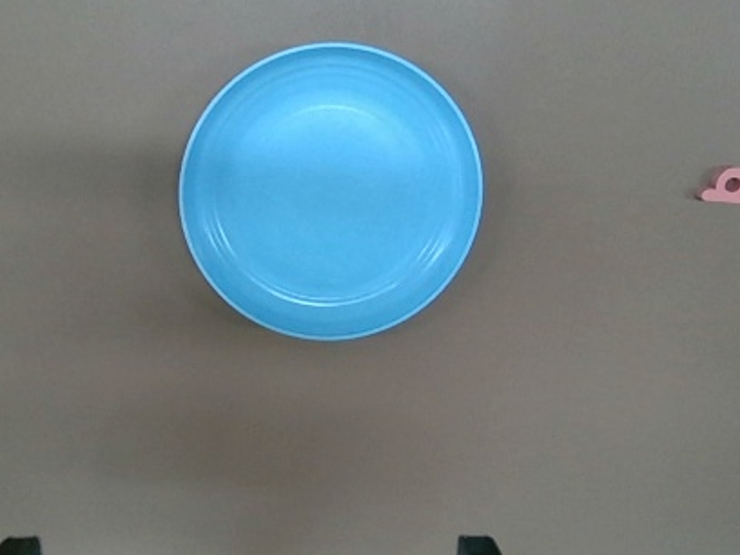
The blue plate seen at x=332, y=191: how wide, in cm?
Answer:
Around 19.7 centimeters, I'd say.
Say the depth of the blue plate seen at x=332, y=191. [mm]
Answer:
476 millimeters from the camera.
